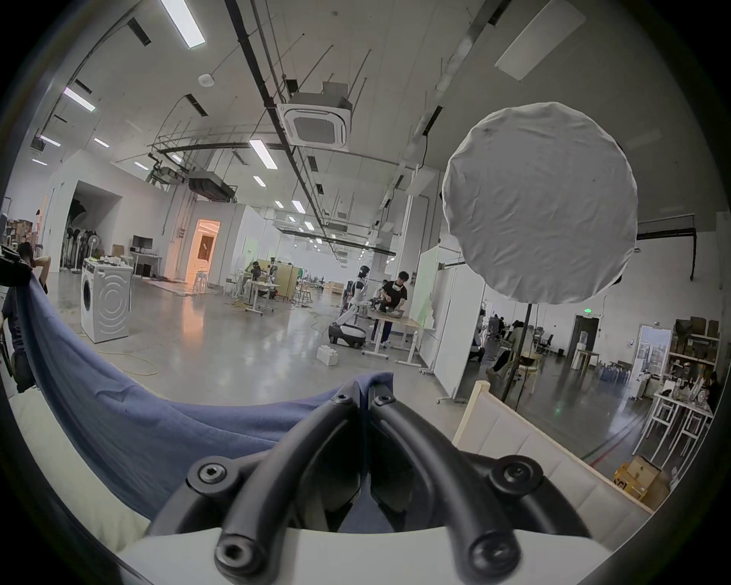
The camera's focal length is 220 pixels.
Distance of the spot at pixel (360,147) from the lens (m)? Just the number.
5.11
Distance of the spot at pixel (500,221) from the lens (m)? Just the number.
0.69
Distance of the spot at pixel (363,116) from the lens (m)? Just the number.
3.88
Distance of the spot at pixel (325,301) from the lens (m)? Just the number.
6.90
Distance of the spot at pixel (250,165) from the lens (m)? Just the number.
5.66
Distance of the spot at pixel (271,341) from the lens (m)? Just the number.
3.30
